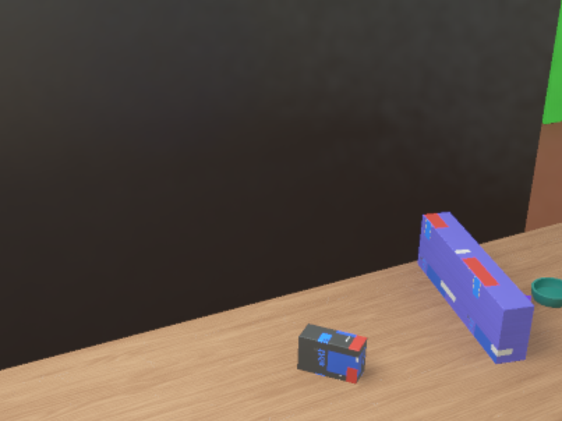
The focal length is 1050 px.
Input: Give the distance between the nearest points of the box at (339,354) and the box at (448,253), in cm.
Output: 15.1 centimeters
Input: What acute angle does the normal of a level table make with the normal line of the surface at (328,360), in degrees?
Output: 90 deg
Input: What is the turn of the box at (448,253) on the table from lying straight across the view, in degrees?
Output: 75 deg
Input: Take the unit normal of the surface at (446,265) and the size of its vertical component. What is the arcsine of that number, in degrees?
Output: 0 deg
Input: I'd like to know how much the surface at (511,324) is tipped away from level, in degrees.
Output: 90 deg
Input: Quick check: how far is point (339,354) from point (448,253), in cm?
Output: 23.4 centimeters
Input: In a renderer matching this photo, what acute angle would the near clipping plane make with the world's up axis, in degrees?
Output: 26 deg
